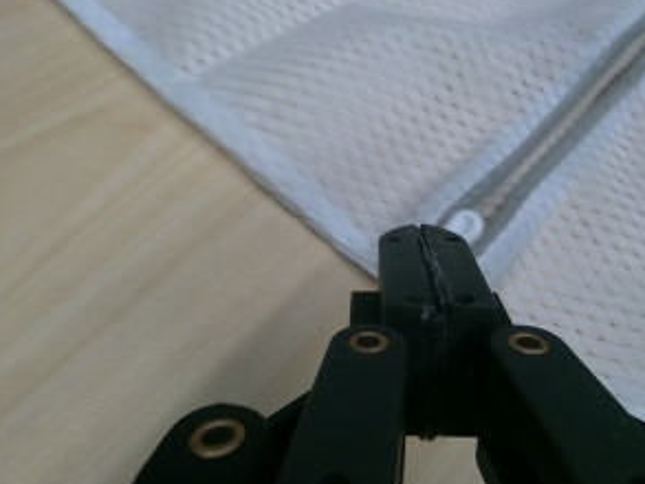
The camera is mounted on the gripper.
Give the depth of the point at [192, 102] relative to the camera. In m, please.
0.181
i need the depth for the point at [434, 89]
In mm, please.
187
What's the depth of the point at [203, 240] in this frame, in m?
0.159
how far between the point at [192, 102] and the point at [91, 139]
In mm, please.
37
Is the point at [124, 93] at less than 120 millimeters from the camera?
no
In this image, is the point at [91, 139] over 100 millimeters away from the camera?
yes
